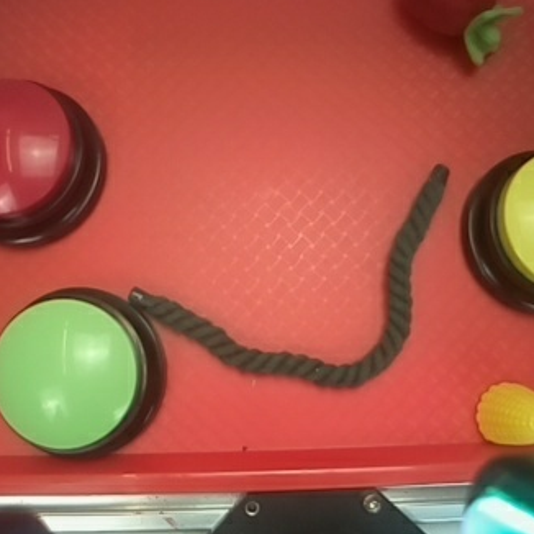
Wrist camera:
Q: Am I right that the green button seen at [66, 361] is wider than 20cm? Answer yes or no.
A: No
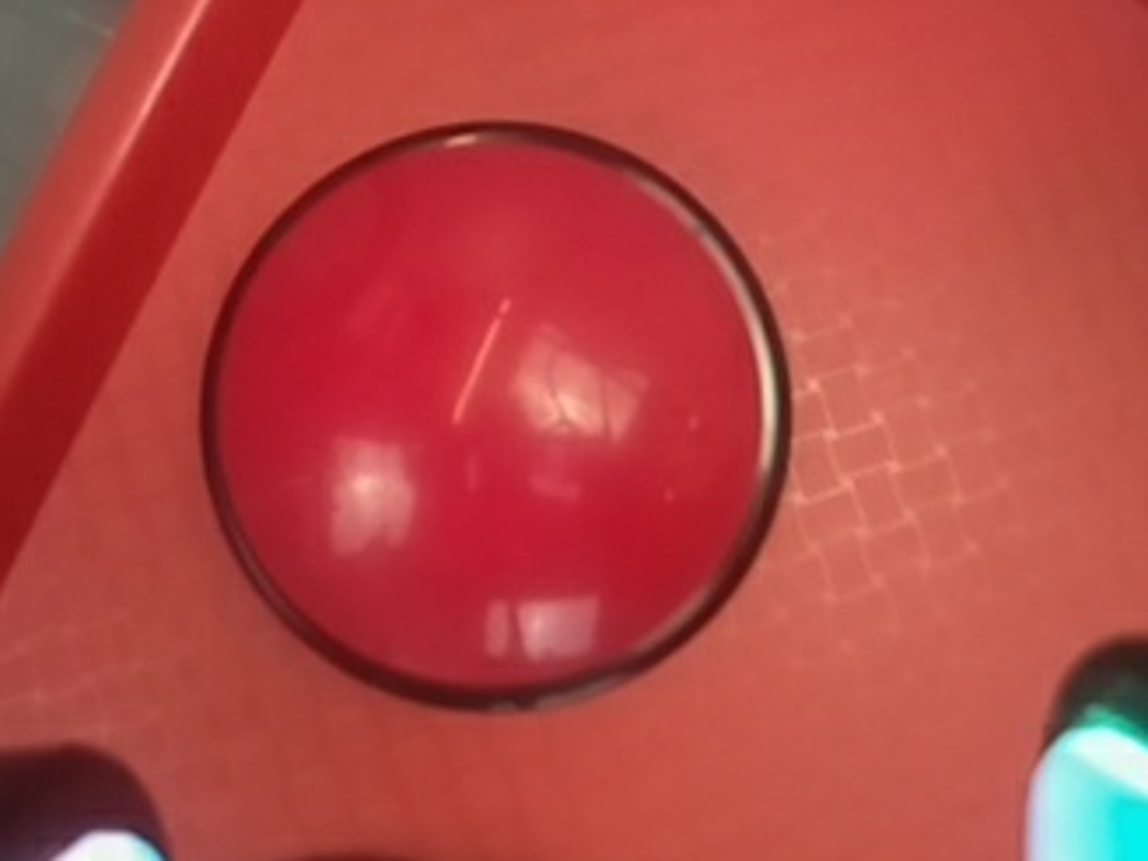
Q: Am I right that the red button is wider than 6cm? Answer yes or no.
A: Yes
